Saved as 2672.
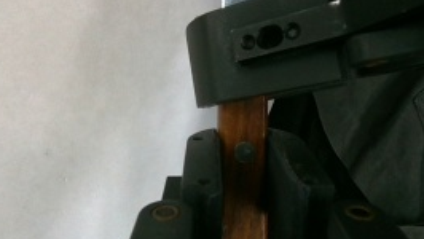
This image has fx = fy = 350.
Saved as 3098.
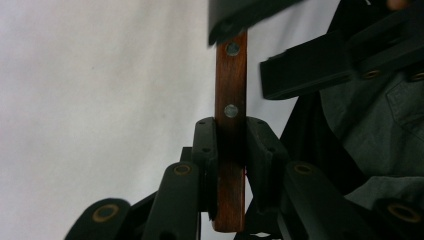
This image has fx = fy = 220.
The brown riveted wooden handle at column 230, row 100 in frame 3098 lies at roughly 86 mm from the camera.
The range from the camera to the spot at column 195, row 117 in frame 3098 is 159 mm.
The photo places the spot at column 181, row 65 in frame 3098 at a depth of 153 mm.
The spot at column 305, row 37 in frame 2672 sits 66 mm from the camera.
